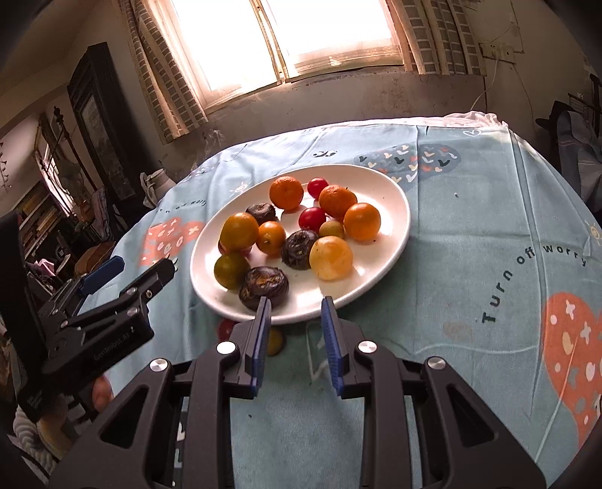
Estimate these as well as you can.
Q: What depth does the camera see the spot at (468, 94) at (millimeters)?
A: 632 mm.
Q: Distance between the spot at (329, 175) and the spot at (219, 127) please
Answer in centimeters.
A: 106.8 cm.
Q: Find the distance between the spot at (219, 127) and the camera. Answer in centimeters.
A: 110.3 cm.
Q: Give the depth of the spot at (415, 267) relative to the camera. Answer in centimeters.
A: 19.0 cm.
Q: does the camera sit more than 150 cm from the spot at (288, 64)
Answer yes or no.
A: No.
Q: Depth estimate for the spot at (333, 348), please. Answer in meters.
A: 0.078 m.
